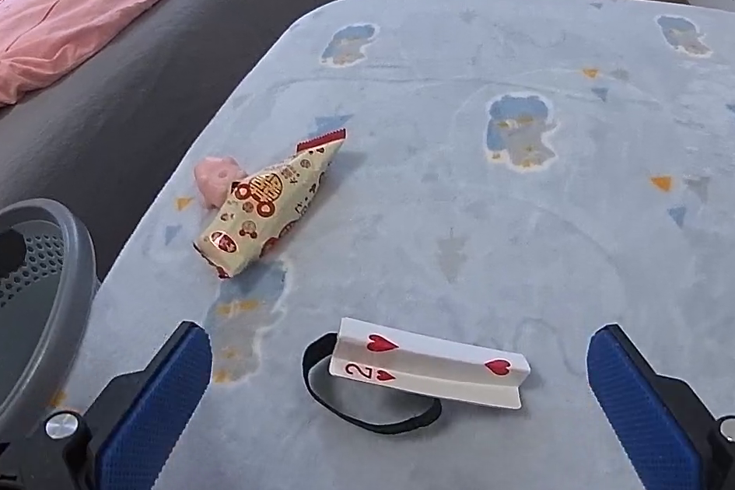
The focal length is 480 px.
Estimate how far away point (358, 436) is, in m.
0.205
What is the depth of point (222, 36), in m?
0.706
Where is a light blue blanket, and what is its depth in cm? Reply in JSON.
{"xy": [548, 170], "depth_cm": 30.5}
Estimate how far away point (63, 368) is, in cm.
23.8
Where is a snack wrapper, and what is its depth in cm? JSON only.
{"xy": [267, 202], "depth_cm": 29.0}
